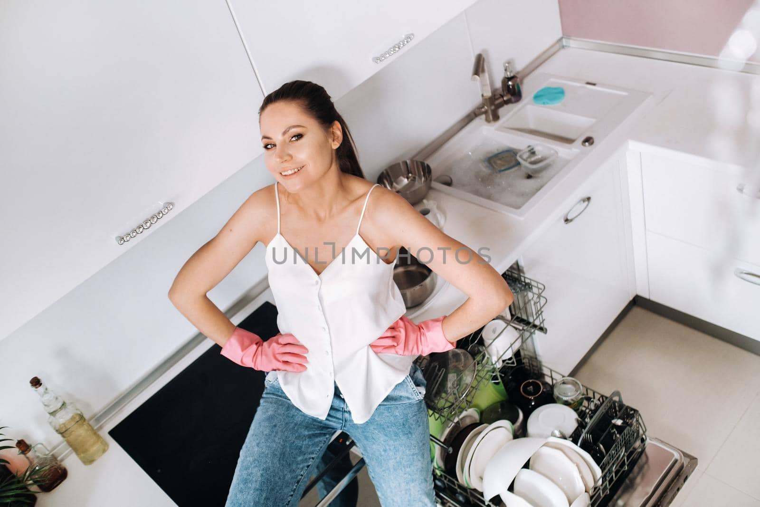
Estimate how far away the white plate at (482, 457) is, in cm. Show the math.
Edge pixels: (508, 420), (469, 486)
Actual span: about 18.8 cm
Span in pixels = sqrt((508 - 469)^2 + (486 - 420)^2) = 77 px
Focal length: about 650 px
Depth = focal length * actual span / span in pixels = 650 * 18.8 / 77 = 158.7 cm
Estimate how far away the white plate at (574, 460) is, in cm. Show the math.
Edge pixels: (551, 437), (595, 485)
Actual span: about 14.6 cm
Span in pixels = sqrt((595 - 551)^2 + (485 - 437)^2) = 65 px
Depth = focal length * actual span / span in pixels = 650 * 14.6 / 65 = 146.0 cm
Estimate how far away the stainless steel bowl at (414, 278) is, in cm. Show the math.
Edge pixels: (406, 250), (406, 308)
Actual span: about 17.8 cm
Span in pixels = 308 - 250 = 58 px
Depth = focal length * actual span / span in pixels = 650 * 17.8 / 58 = 199.5 cm
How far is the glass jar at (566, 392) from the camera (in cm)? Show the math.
Edge pixels: (571, 377), (571, 407)
Actual span: about 8.3 cm
Span in pixels = 407 - 377 = 30 px
Depth = focal length * actual span / span in pixels = 650 * 8.3 / 30 = 179.8 cm
